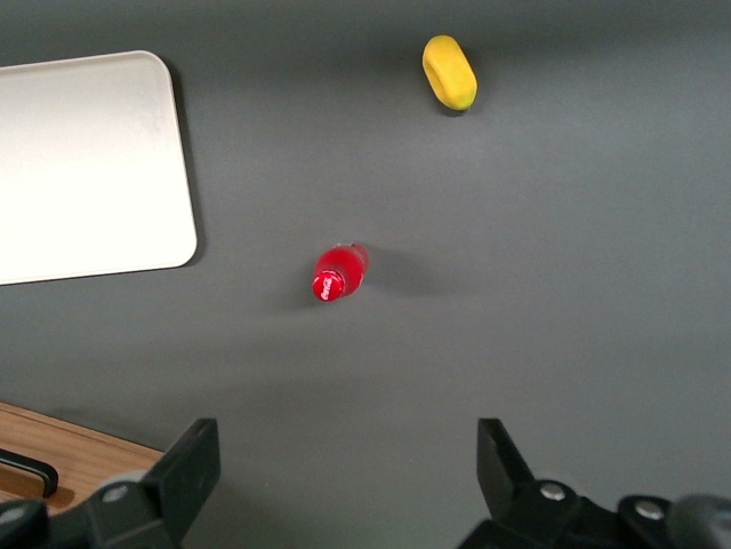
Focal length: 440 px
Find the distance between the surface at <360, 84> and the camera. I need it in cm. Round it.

About 54cm

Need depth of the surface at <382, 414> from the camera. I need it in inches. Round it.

About 24in

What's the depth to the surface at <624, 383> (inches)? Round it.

About 24in

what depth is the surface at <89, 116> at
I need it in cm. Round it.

About 56cm

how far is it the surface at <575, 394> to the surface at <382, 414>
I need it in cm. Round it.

About 27cm

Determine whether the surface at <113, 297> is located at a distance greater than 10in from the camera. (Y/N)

Y

